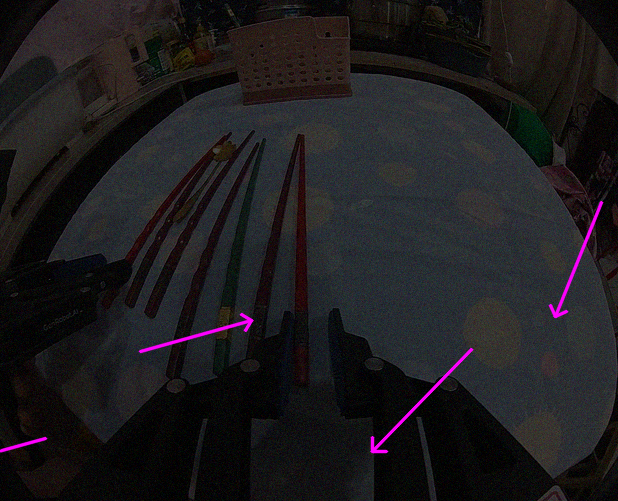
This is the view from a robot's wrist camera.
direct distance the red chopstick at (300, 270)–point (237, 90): 49 cm
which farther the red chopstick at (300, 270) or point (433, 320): the red chopstick at (300, 270)
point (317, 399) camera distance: 10 cm
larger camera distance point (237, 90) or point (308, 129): point (237, 90)
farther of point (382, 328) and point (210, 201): point (210, 201)
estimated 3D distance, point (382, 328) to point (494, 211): 15 cm
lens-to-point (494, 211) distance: 16 cm
